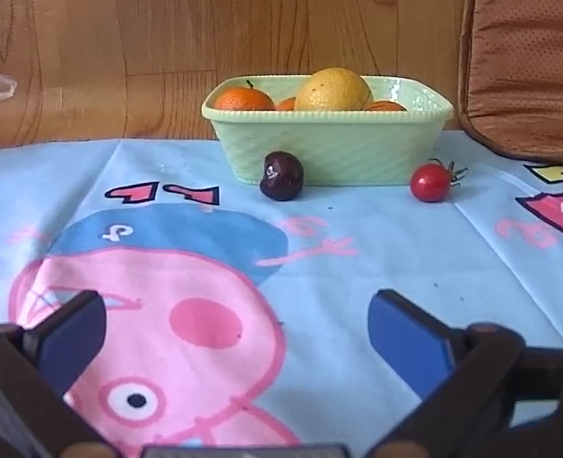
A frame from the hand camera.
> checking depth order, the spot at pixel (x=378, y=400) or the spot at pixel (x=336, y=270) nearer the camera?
Checking the spot at pixel (x=378, y=400) against the spot at pixel (x=336, y=270), the one with less depth is the spot at pixel (x=378, y=400).
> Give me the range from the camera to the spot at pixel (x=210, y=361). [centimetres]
Seen from the camera, the spot at pixel (x=210, y=361) lies at a depth of 19.9 centimetres.
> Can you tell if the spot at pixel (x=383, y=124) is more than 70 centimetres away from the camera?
No
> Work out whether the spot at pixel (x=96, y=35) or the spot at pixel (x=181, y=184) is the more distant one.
Of the pair the spot at pixel (x=96, y=35) and the spot at pixel (x=181, y=184), the one farther out is the spot at pixel (x=96, y=35).
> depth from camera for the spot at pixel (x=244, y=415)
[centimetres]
The distance between the lens and the spot at pixel (x=244, y=415) is 17.4 centimetres.
